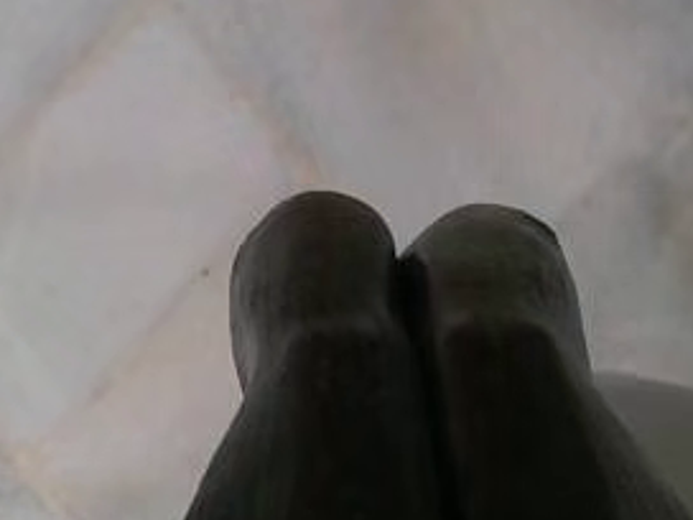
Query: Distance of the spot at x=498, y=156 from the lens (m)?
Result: 0.642 m
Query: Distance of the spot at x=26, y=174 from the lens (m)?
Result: 0.638 m
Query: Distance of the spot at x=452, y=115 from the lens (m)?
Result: 0.641 m
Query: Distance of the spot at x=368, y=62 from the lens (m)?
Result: 0.639 m
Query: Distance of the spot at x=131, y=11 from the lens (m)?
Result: 0.637 m
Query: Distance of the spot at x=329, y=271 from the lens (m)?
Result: 0.084 m
